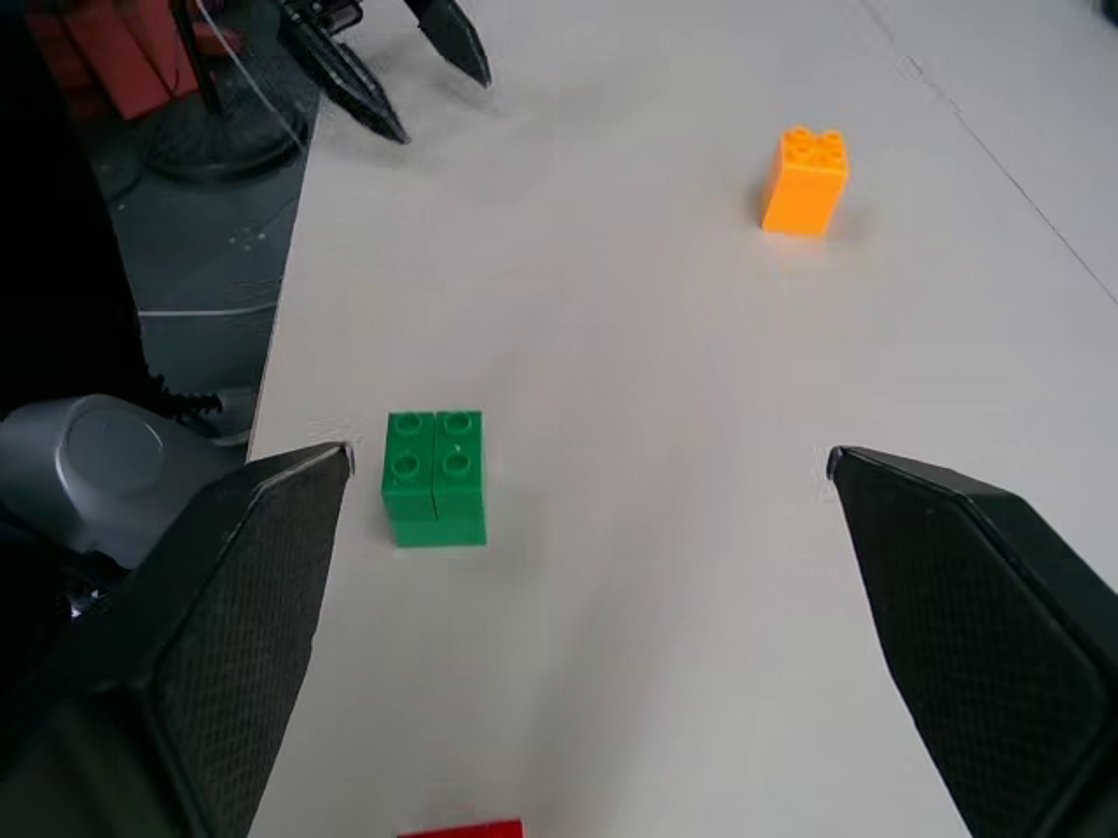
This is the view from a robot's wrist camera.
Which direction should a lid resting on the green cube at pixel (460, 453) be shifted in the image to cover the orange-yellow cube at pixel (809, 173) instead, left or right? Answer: right
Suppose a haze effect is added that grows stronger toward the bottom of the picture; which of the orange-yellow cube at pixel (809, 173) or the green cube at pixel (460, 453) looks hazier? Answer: the green cube
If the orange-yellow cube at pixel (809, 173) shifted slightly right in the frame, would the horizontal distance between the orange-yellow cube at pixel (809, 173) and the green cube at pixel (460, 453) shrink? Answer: no
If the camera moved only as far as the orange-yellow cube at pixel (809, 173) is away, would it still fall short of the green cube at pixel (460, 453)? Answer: no
